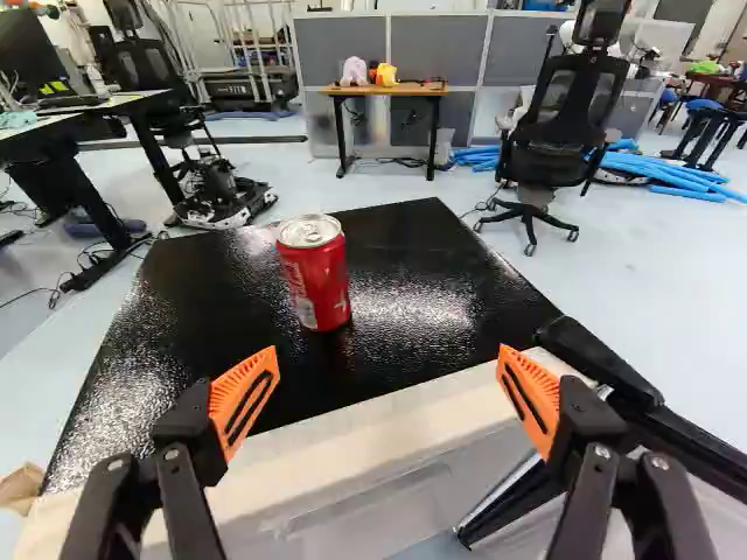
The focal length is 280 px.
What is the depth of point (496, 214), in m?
2.145
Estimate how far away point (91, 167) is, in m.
3.043
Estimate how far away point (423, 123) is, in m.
2.701
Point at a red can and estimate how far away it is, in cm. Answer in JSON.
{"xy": [312, 238], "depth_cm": 22.5}
